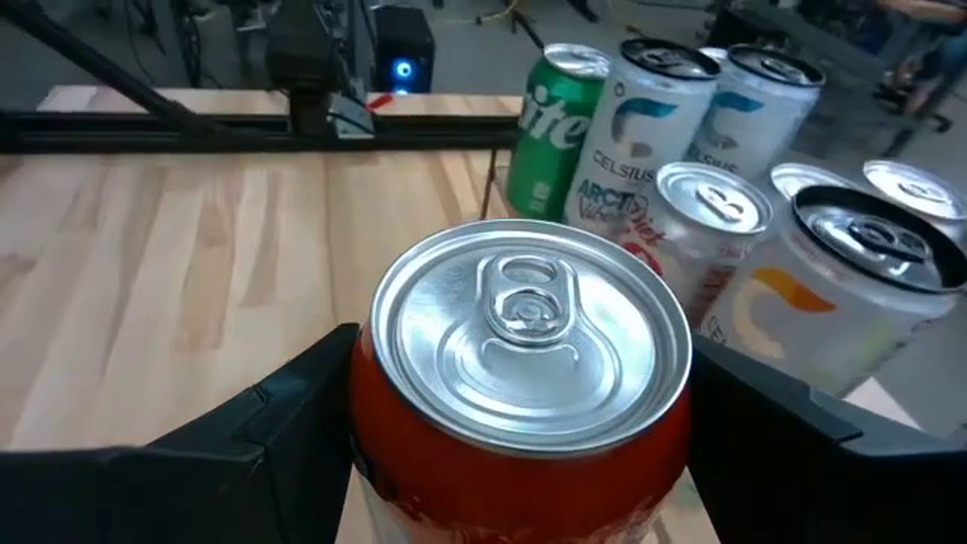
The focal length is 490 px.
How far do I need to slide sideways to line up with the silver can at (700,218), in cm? 8 centimetres right.
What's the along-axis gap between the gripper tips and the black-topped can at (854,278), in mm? 40 millimetres.
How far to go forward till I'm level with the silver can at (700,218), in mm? 111 millimetres.
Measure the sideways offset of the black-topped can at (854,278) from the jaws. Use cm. 10 centimetres right.
